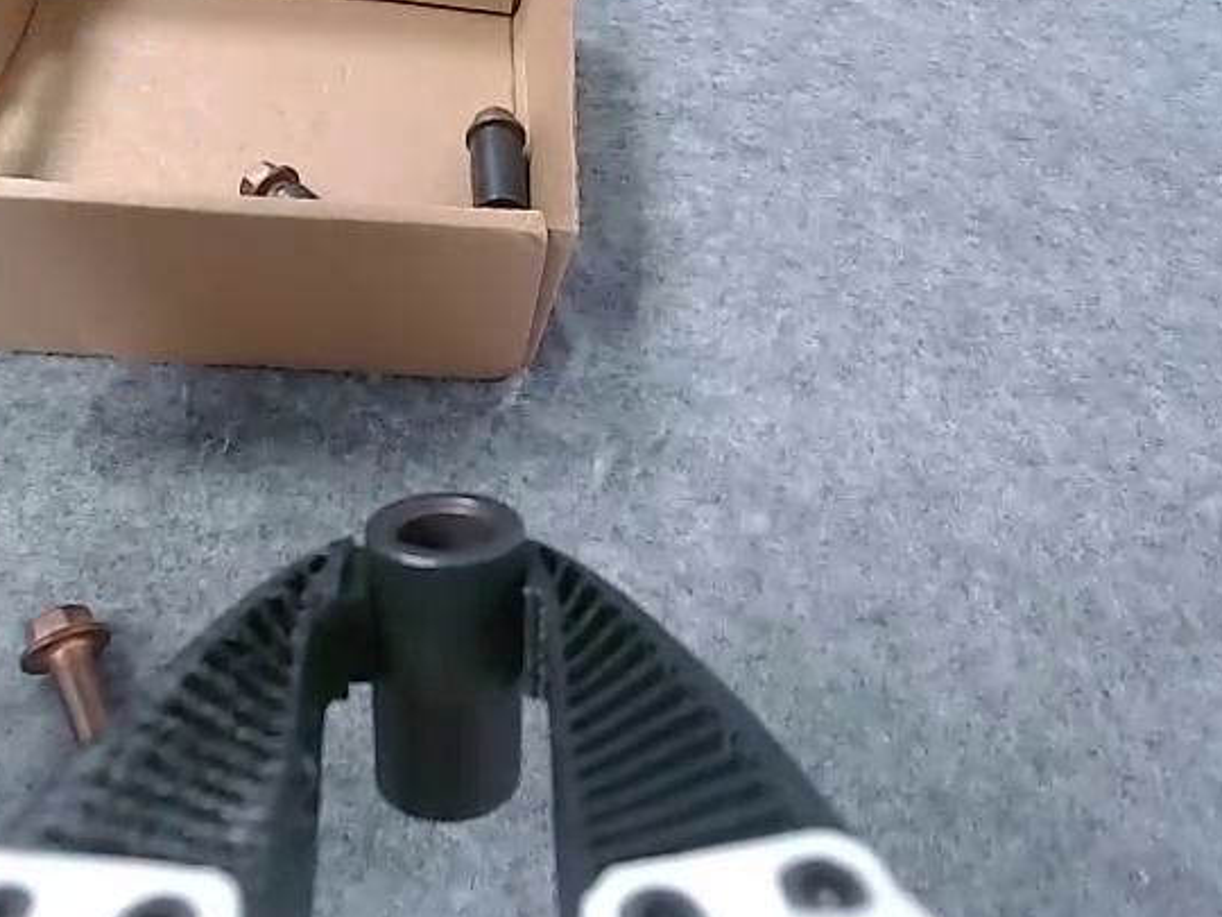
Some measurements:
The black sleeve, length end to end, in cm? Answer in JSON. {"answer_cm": 4.3}
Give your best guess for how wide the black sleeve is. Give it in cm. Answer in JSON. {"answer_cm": 1.8}
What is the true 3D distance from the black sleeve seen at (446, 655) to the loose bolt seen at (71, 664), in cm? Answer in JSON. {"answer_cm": 14.5}
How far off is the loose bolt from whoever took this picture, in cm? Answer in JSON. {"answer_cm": 23.2}
